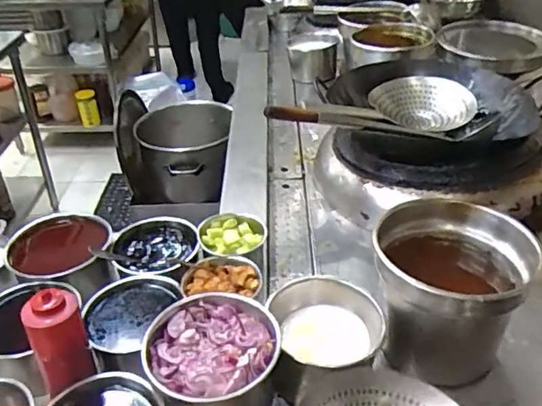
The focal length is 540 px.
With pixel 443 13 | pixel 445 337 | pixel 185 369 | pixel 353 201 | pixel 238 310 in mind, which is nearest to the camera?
pixel 185 369

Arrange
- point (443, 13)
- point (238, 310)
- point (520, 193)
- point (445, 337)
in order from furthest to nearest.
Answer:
point (443, 13) → point (520, 193) → point (445, 337) → point (238, 310)

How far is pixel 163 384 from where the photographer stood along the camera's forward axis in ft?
2.07

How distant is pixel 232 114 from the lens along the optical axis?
64.94 inches

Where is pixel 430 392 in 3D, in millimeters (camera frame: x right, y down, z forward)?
(204, 243, 692)

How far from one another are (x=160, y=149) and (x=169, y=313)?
0.89 meters

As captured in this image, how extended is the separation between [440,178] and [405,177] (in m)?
0.07

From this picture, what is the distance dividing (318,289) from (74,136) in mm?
1848

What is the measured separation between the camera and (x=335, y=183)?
115.9cm

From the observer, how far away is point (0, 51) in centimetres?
166.8

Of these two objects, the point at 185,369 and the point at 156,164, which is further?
the point at 156,164

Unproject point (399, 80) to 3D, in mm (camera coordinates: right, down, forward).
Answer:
(294, -280, 1237)

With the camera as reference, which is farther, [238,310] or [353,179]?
[353,179]

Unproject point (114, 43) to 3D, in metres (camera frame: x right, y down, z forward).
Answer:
(-0.634, -0.645, 2.164)

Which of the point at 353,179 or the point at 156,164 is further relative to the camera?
the point at 156,164

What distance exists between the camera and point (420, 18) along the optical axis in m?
1.55

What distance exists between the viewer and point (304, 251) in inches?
41.81

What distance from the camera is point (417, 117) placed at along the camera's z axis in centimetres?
121.5

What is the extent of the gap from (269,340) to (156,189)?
1.04 meters

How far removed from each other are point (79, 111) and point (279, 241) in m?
1.47

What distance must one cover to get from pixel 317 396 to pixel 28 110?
156.3 centimetres

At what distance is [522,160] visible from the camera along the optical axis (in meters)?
1.03

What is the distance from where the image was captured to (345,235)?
1.12m
